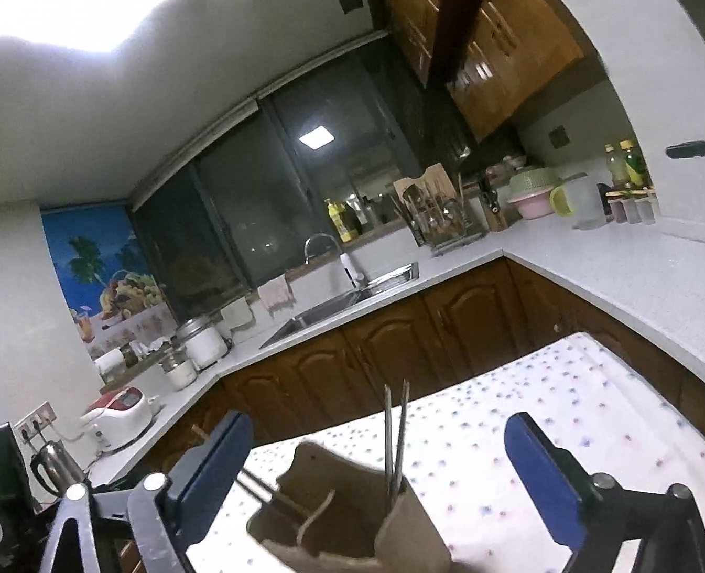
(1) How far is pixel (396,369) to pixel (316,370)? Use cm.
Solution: 34.9 cm.
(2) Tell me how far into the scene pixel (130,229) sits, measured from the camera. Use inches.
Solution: 82.0 in.
